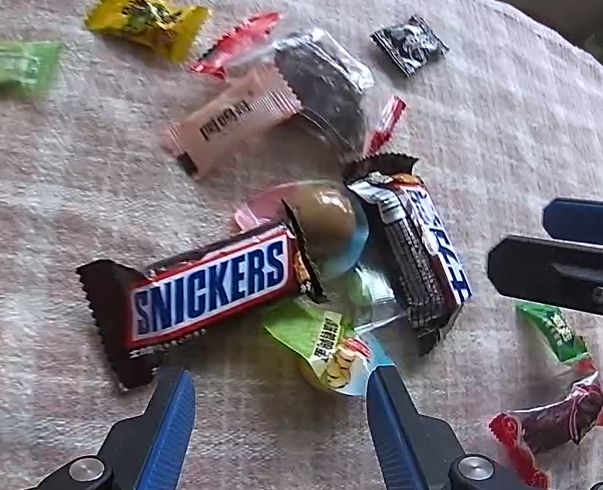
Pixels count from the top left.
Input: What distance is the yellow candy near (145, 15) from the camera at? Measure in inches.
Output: It's about 6.7 inches away.
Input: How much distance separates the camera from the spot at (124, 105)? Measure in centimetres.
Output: It's 16.7 centimetres away.
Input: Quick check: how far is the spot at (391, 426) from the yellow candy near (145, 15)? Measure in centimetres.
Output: Somewhere around 17.3 centimetres.
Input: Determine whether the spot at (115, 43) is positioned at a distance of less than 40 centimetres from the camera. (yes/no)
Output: Yes.
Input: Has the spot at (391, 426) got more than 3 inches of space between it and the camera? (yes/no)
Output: Yes.
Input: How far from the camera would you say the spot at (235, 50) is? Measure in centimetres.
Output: 17.5 centimetres from the camera.
